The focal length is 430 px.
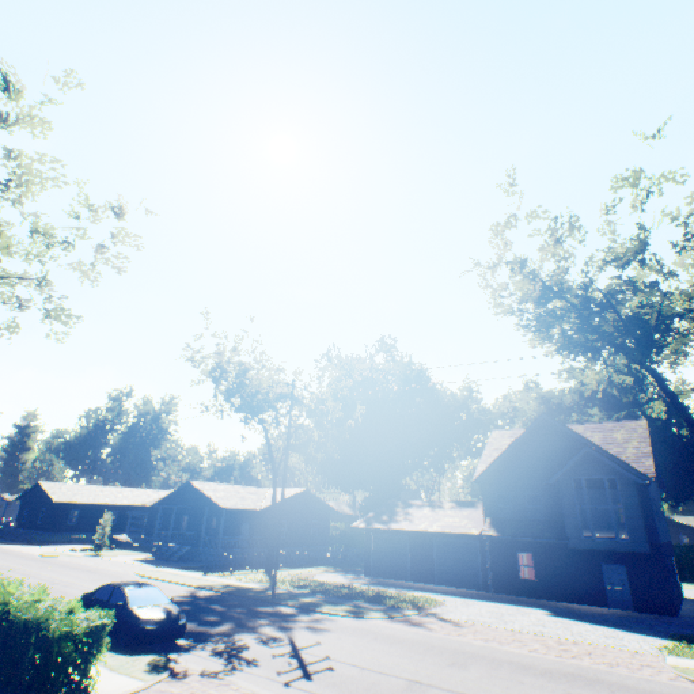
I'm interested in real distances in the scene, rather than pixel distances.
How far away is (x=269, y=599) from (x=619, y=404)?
5920 centimetres

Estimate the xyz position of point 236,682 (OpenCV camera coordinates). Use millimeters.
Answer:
(-2952, 9017, 12468)

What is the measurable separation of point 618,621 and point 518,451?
10849 mm

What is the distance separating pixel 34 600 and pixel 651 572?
29152 mm

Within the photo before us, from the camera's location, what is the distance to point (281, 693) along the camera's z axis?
39.0 feet

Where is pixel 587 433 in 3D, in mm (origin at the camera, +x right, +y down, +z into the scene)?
(17743, 6349, 32403)

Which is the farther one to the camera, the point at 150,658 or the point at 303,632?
the point at 303,632

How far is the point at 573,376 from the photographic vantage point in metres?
67.4

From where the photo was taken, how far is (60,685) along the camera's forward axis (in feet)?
33.8

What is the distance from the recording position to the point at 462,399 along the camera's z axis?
212 ft

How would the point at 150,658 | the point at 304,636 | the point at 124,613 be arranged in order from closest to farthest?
the point at 150,658 → the point at 124,613 → the point at 304,636

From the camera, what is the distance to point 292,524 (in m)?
46.4

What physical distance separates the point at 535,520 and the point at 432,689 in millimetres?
19543

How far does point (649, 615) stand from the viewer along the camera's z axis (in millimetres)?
24123

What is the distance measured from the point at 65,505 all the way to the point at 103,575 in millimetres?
31664

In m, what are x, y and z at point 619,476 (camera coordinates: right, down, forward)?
(16.27, 7.63, 26.34)

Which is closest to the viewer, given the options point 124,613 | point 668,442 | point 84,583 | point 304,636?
point 124,613

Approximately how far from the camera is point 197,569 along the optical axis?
3494 cm

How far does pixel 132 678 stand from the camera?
40.3ft

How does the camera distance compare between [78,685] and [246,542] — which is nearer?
[78,685]

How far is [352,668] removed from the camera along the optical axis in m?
14.0

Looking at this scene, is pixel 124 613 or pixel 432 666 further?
pixel 124 613

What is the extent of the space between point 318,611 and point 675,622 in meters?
17.8
